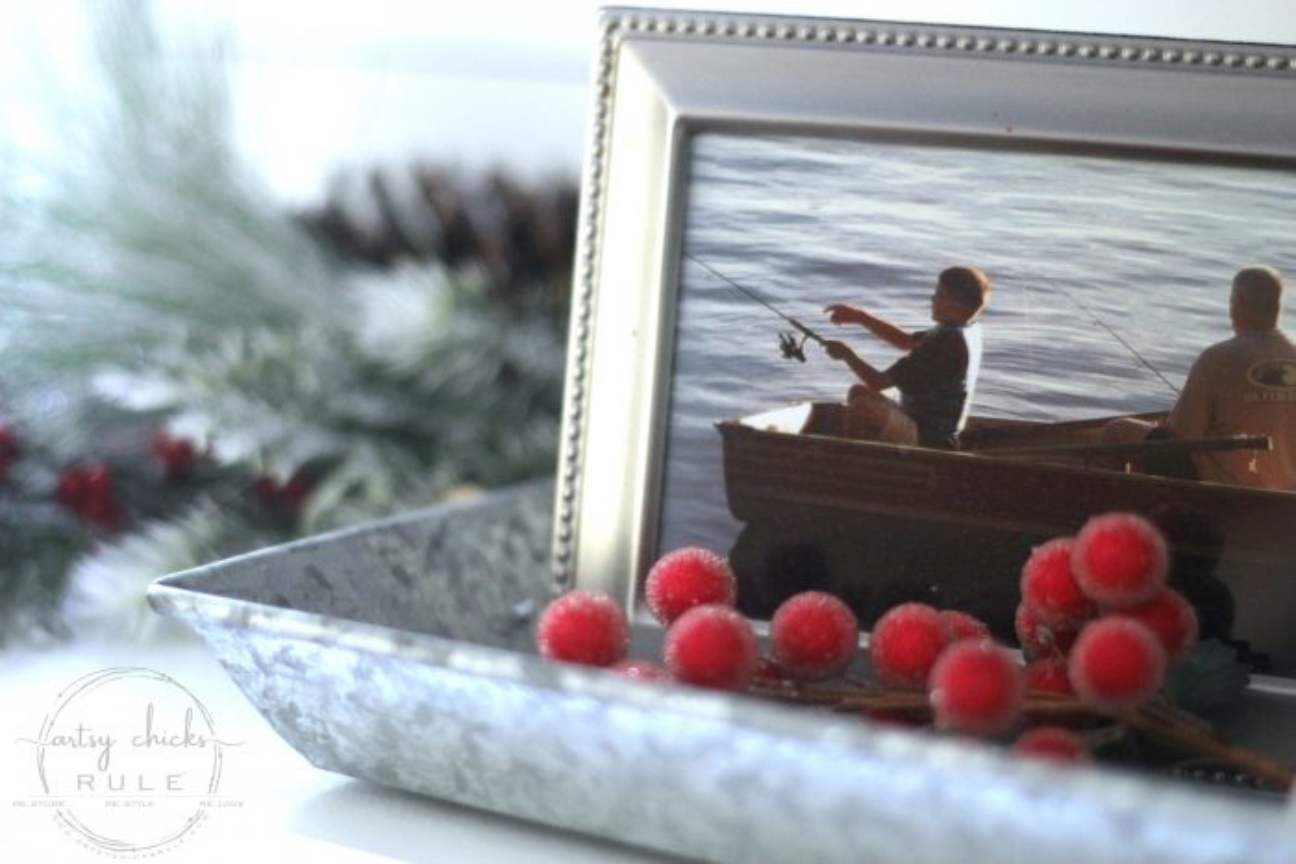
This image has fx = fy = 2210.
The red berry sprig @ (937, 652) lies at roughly 32.7 cm from the camera.
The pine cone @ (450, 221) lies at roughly 51.8 cm from the camera.
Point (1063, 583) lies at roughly 32.5 cm from the camera.
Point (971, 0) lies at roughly 41.5 cm from the camera.
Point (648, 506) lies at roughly 37.8 cm from the camera.
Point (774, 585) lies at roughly 36.9 cm from the camera.
